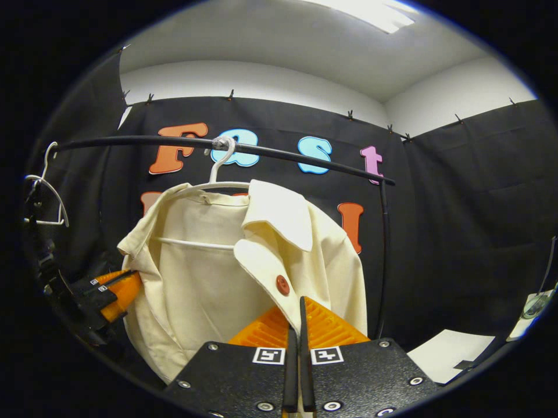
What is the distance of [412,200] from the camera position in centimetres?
112.4

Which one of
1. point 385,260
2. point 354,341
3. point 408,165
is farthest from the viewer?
point 408,165

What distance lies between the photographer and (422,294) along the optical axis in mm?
868

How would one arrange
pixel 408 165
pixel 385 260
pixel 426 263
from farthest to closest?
1. pixel 408 165
2. pixel 426 263
3. pixel 385 260

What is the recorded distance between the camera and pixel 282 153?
342 millimetres

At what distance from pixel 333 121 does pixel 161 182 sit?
3.598ft

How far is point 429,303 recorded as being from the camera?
79.1 centimetres

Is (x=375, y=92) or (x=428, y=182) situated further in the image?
(x=375, y=92)

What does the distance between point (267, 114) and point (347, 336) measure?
3.768 feet

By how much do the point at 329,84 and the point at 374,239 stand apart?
7.020 feet

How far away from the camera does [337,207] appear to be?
944mm

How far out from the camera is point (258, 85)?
1.488m

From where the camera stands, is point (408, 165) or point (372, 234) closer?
point (372, 234)

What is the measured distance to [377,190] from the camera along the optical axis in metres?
1.059

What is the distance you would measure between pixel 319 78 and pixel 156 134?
206.3 centimetres

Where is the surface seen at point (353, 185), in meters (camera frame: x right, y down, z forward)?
(0.428, -0.156, 1.003)

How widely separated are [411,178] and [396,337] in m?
1.402

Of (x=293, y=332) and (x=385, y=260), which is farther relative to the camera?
(x=385, y=260)

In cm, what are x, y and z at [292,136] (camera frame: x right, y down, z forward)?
(6.6, -45.8, 96.6)

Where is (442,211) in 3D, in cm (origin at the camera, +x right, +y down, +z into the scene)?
(111.4, 1.1, 91.1)

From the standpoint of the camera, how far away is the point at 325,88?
173.4 cm

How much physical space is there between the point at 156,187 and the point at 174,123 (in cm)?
43.2

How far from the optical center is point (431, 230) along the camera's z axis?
964mm
